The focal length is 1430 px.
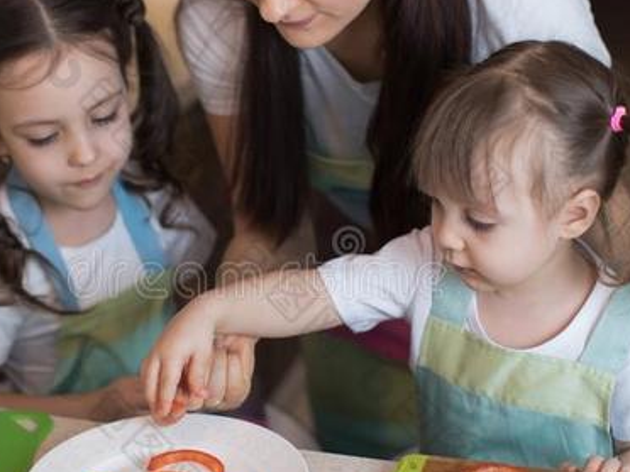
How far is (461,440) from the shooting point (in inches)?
55.0

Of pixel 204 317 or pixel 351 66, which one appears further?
pixel 351 66

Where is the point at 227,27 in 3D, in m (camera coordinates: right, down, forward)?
(-0.10, -0.23, 1.60)

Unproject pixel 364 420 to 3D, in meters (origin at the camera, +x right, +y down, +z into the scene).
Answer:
(0.06, 0.23, 1.75)

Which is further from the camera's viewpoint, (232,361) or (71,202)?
(71,202)

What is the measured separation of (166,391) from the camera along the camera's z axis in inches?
48.9

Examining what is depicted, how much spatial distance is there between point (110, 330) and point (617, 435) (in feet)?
1.96

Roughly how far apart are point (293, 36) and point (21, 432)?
1.48 feet

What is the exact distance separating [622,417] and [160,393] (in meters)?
0.43

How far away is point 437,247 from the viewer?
4.45 feet

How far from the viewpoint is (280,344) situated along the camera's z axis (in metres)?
2.09

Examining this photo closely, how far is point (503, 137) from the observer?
125cm

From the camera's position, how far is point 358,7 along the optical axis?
138 cm

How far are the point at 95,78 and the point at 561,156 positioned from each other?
520mm

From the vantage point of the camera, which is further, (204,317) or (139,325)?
(139,325)

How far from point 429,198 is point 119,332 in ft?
1.35

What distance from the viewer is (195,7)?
5.28ft

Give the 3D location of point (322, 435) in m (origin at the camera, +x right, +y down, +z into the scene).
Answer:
(0.01, 0.26, 1.82)

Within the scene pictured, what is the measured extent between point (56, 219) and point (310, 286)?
0.38 meters

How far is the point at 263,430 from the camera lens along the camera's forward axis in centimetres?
124

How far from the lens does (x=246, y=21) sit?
1.56 meters
